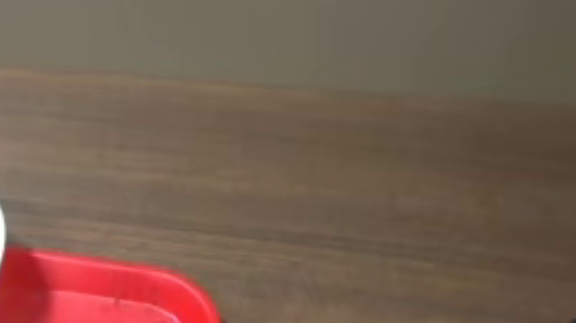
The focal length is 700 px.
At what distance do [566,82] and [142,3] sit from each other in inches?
14.38

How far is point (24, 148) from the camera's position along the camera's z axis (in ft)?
1.672

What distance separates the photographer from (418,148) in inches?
21.16

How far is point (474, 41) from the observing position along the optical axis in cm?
58.7

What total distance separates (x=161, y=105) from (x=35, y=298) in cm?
24.6

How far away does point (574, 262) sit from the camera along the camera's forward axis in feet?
1.402

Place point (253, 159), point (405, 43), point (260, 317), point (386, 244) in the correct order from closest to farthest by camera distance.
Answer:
point (260, 317) < point (386, 244) < point (253, 159) < point (405, 43)

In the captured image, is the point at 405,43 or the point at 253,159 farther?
the point at 405,43

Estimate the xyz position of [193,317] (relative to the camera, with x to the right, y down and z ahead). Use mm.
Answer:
(-48, 78, 356)

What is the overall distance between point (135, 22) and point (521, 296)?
38.3 centimetres

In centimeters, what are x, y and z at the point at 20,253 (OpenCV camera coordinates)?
(-14.9, 5.1, 38.0)

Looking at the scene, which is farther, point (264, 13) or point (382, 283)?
point (264, 13)

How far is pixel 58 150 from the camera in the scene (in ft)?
1.670

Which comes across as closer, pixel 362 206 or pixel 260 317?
pixel 260 317

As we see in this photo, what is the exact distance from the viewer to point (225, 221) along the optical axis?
44.5 centimetres

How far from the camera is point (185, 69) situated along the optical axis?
62.0 centimetres

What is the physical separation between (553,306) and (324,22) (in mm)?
297

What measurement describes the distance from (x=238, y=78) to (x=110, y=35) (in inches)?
4.81

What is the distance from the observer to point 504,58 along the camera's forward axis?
0.593 m

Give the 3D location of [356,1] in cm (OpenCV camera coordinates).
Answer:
(5.6, -13.4, 57.6)

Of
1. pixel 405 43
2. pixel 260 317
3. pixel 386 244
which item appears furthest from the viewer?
pixel 405 43

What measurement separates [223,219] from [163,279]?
0.085 m

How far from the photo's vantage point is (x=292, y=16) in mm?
586
